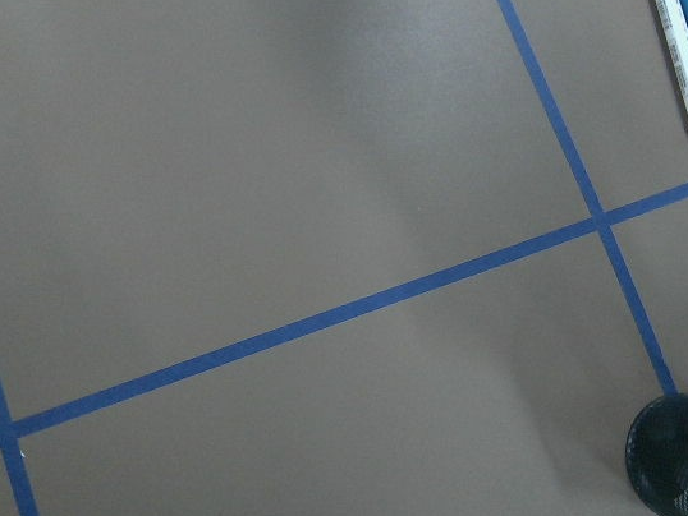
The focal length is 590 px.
the spot at pixel [241, 167] range from camera - 394 mm.
depth reading for the spot at pixel [79, 51] - 398 mm.
the spot at pixel [489, 252] distance from lens - 399 mm.
camera-to-spot at pixel [230, 190] distance - 391 mm.
